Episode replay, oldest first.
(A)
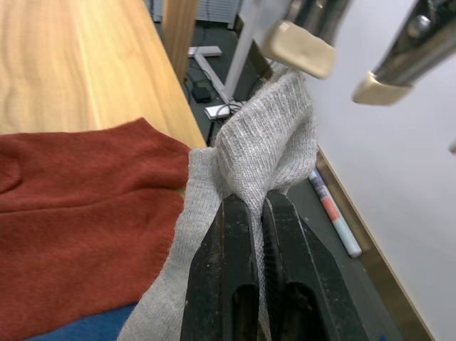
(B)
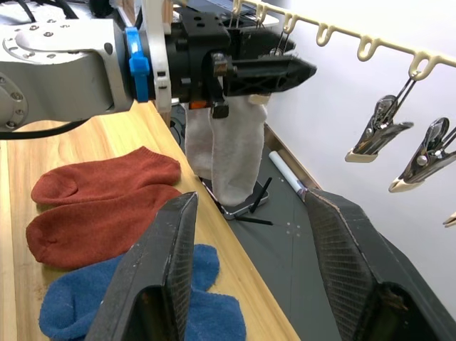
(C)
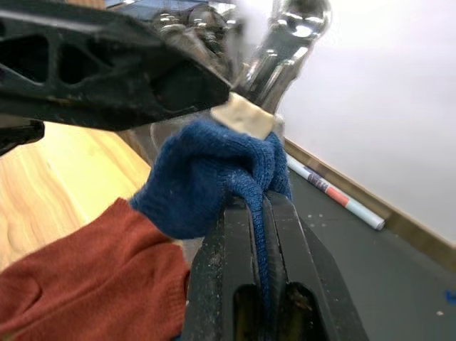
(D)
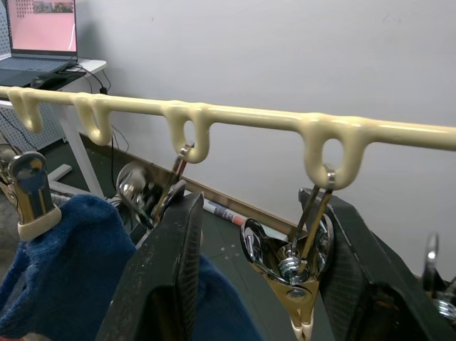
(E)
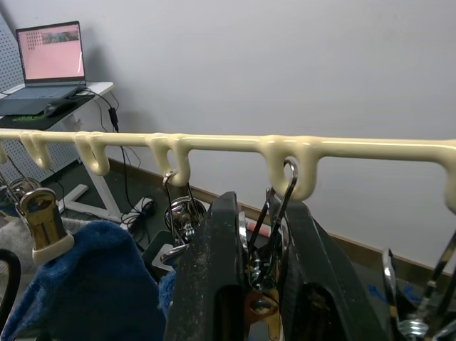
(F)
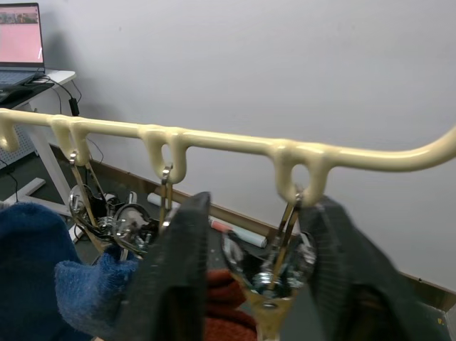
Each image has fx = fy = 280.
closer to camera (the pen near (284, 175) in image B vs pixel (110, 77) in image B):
Pixel (110, 77) in image B.
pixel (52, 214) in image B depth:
31.6 cm.
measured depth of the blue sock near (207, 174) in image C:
9.6 cm.
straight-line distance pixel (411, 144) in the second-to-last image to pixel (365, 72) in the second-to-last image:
73.8 cm.
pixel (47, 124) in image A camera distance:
26.7 cm.
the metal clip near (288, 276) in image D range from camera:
8.2 cm.
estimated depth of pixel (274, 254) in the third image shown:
6.5 cm.
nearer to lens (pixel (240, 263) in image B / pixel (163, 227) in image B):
Pixel (163, 227) in image B.
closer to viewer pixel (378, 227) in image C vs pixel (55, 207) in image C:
Pixel (55, 207) in image C.
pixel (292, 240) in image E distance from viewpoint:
7.1 cm.
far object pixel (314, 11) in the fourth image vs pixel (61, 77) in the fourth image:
Pixel (61, 77) in the fourth image.
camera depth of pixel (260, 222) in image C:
7.6 cm.
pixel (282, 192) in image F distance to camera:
8.8 cm.
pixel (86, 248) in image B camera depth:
30.6 cm.
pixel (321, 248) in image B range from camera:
8.8 cm.
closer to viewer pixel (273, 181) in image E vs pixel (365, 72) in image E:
Pixel (273, 181) in image E.
